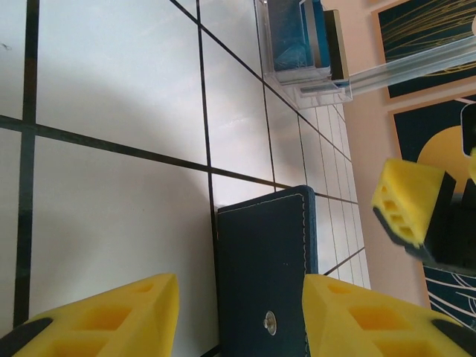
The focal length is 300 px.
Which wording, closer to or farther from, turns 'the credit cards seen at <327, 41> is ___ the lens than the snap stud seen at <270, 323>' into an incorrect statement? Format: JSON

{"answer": "closer to"}

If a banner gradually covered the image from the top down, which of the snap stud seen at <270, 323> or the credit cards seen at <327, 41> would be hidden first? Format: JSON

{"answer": "the credit cards"}

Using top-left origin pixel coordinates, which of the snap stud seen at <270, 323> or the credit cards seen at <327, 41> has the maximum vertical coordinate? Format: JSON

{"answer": "the snap stud"}

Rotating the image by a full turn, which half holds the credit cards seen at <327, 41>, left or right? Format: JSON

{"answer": "right"}

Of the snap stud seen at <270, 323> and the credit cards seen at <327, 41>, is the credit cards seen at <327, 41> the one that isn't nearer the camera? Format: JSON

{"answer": "yes"}

